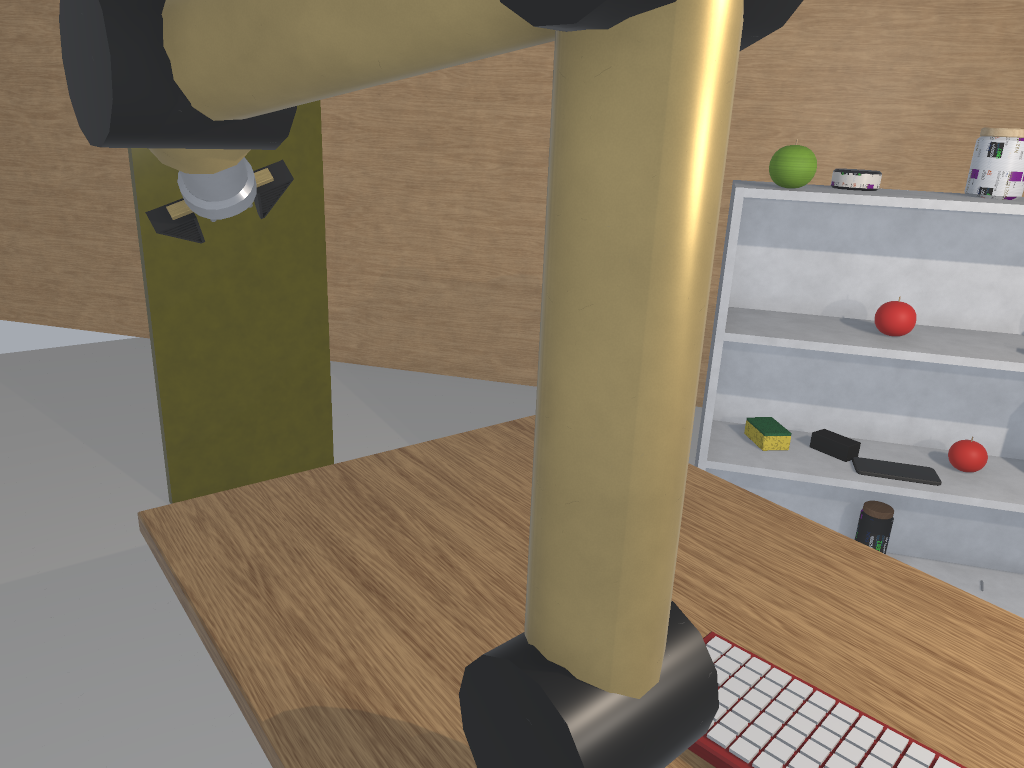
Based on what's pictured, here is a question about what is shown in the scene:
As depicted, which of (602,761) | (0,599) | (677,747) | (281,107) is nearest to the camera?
(602,761)

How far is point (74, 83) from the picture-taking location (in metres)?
0.503

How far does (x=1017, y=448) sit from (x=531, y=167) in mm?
2187

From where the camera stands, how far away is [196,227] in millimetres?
691

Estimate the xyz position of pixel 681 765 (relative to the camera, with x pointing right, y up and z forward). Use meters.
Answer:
(0.129, -0.290, 0.573)

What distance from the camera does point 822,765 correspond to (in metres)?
0.558

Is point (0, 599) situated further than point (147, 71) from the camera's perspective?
Yes

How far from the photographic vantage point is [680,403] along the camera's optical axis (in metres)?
0.371

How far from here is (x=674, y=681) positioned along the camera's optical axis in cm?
44.1

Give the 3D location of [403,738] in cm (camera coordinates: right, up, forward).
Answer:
(-8.4, -27.6, 58.6)

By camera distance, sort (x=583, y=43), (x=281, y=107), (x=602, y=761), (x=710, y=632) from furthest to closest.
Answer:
(x=710, y=632), (x=281, y=107), (x=602, y=761), (x=583, y=43)

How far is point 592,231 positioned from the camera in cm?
34.1

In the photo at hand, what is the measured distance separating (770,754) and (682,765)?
0.216ft

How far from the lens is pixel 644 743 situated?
0.418 metres

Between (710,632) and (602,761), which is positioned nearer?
(602,761)

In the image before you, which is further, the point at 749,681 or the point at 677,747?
the point at 749,681

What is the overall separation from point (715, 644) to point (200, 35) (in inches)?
24.41

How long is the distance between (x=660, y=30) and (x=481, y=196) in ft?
10.104

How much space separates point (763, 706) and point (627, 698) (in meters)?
0.252

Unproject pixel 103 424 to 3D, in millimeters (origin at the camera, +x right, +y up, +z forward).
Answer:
(-1564, -155, 2880)

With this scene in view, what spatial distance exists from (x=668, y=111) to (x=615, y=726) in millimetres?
314

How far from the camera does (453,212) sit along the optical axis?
3.359 m

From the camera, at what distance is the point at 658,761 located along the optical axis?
43.3 cm
